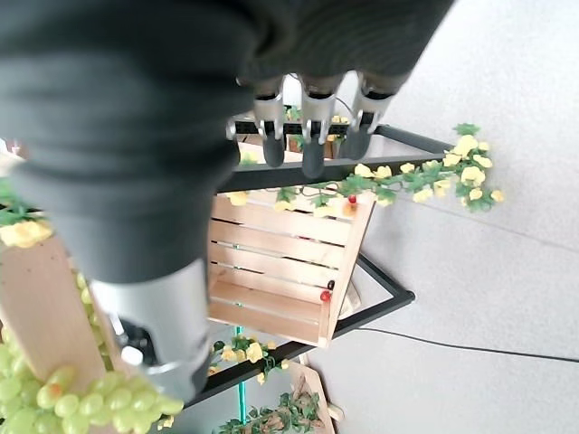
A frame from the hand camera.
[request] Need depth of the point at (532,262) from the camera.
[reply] 0.66 metres
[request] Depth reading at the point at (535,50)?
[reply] 0.61 metres
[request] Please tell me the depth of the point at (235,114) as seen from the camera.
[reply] 0.06 metres
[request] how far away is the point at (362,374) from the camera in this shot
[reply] 1.24 metres
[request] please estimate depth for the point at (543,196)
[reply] 0.63 metres
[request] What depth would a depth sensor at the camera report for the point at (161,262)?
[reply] 0.06 metres
